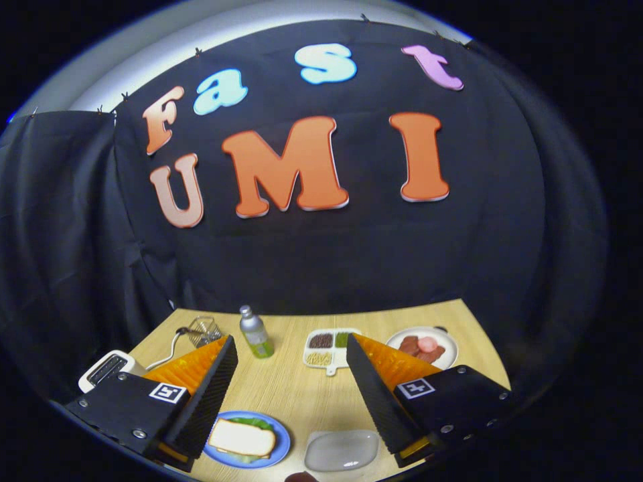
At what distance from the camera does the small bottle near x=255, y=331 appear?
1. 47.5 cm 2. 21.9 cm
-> 1.
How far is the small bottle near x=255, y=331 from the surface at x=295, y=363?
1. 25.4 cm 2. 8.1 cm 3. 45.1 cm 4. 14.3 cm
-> 4.
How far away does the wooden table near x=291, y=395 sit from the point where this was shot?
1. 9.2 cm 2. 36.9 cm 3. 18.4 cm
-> 2.
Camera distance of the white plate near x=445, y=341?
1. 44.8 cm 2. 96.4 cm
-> 1.
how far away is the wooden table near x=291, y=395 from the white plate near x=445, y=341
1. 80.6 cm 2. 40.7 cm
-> 2.
